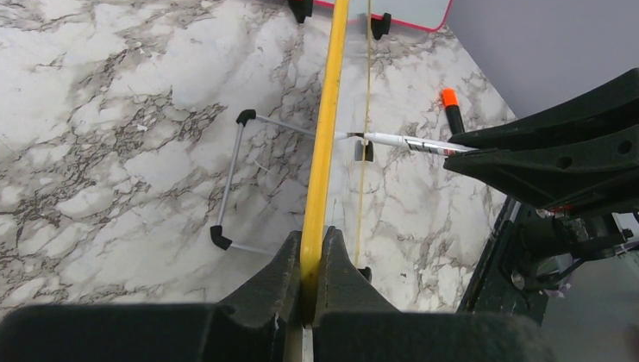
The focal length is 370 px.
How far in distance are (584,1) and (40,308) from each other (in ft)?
2.767

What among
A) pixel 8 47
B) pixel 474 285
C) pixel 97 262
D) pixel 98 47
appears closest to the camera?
pixel 97 262

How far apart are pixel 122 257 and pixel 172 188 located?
0.074m

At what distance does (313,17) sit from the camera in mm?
539

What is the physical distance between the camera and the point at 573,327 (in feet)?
1.974

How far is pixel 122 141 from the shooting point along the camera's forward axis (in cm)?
33.7

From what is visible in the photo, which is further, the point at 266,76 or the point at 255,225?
the point at 266,76

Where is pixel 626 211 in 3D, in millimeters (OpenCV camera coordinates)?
(194, 19, 226)

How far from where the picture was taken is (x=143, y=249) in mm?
313

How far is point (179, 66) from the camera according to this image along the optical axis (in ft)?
1.298

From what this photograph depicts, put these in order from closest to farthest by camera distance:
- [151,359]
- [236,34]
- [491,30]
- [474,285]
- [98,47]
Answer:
1. [151,359]
2. [98,47]
3. [236,34]
4. [474,285]
5. [491,30]

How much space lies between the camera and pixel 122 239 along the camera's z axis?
308 mm

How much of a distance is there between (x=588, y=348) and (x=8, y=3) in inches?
34.83

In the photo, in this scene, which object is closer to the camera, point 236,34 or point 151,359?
point 151,359

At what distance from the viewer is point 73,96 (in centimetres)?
33.0

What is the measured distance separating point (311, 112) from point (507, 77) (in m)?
0.529

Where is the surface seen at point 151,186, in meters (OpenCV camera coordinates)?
(-0.149, 0.005, 0.335)

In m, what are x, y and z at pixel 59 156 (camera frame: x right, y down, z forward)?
(-0.210, -0.020, 0.306)

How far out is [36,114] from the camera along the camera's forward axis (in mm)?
309

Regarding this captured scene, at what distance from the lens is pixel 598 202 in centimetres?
23.7

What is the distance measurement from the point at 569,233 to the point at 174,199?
1.741ft

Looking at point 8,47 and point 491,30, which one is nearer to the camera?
point 8,47

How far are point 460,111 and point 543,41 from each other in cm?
23.5
